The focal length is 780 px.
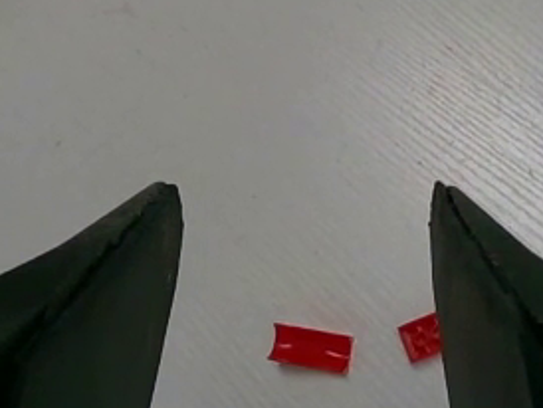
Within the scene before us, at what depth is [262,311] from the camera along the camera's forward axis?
36.0 centimetres

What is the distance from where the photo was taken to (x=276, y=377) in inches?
13.90

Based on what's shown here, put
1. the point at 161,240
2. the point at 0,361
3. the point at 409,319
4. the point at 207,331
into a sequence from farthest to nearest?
the point at 207,331, the point at 409,319, the point at 161,240, the point at 0,361

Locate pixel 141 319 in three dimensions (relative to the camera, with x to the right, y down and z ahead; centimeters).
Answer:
(-2.0, 1.8, 12.5)

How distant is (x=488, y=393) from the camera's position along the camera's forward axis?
0.097 meters

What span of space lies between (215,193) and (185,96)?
5.4 cm

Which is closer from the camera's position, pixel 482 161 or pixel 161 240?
pixel 161 240

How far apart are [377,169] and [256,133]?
2.47 inches

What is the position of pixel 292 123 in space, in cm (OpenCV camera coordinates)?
(1.0, -3.9, 37.4)

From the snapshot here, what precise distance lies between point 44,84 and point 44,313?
1.163ft

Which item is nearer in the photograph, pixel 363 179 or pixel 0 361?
pixel 0 361

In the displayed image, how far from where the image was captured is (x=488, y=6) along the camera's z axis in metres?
0.356

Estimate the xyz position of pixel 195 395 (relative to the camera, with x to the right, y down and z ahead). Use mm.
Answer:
(-33, 85, 363)

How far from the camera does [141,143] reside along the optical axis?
396 mm

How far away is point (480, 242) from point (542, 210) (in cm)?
23.6

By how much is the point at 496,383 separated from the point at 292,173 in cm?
28.0

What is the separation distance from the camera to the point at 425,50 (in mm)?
361

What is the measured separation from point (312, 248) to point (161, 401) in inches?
3.80

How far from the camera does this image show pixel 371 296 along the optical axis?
1.139ft

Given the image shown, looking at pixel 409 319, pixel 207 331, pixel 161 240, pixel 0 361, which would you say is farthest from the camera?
pixel 207 331

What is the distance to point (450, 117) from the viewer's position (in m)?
0.351

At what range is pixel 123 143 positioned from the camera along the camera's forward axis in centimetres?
39.9
